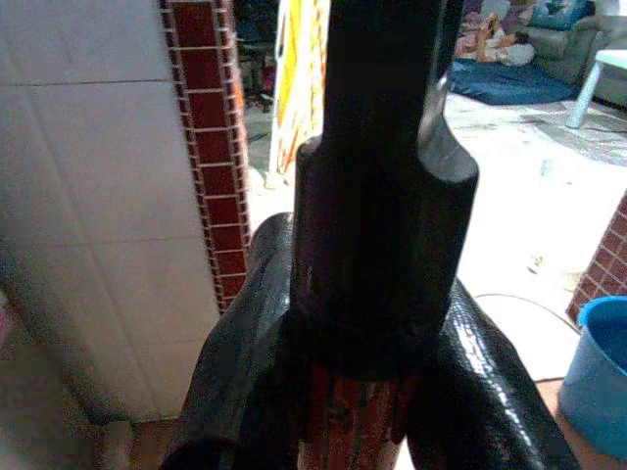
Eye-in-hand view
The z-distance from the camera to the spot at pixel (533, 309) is 107.5 cm.
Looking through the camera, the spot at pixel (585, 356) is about 77.0 cm away.
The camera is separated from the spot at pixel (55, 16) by 42.0 cm.
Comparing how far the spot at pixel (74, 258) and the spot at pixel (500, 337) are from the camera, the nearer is the spot at pixel (500, 337).
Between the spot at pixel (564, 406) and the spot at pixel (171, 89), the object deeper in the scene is the spot at pixel (564, 406).
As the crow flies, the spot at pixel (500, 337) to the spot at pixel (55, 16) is 53.0 cm.
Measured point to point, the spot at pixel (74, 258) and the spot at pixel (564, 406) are 97.5 cm apart.
